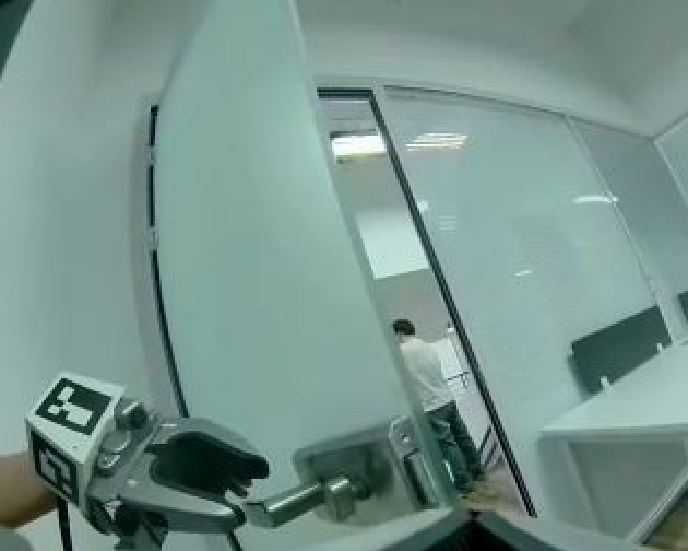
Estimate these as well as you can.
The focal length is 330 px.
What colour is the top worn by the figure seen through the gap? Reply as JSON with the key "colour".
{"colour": "white"}
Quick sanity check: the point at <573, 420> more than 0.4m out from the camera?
Yes.
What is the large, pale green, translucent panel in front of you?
It is a frosted glass door.
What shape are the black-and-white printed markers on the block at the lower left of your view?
The markers are square.
